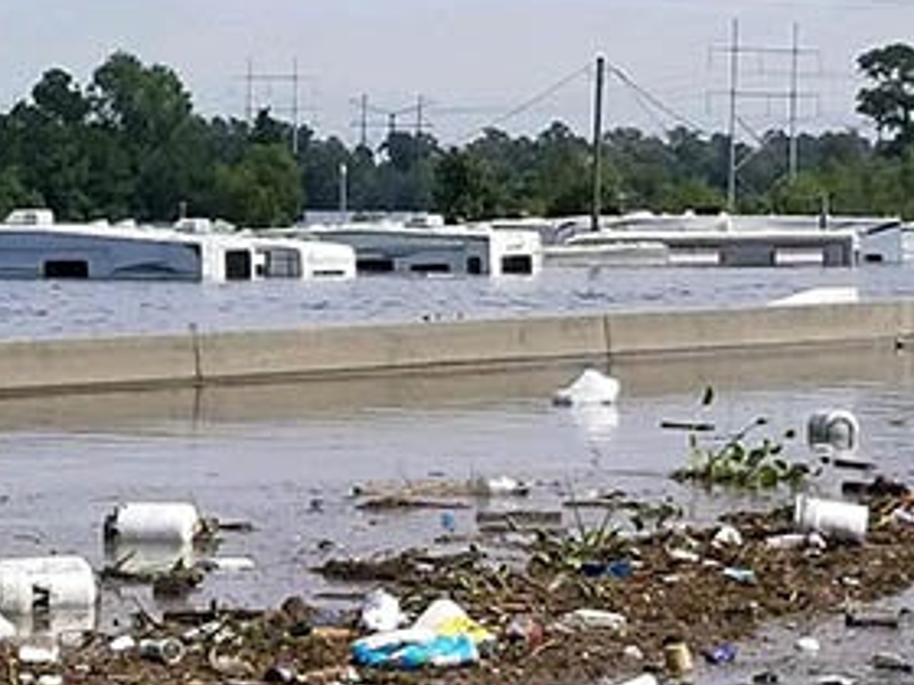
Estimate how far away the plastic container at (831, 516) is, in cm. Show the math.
Opposite edges: (792, 513), (869, 525)
Real size ≈ 40.0 cm
Size in the image = √((869 − 792)² + (525 − 513)²) = 78 px
Focal length ≈ 3380 px
Distance = focal length × real size / size in the image = 3380 × 40.0 / 78 = 1733.3 cm
